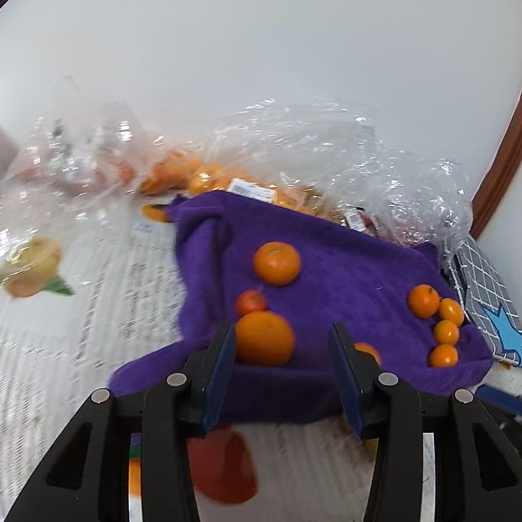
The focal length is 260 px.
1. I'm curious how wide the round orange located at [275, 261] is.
1.7 inches.
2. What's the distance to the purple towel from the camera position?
12.0 inches.
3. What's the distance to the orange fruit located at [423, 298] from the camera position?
11.1 inches.
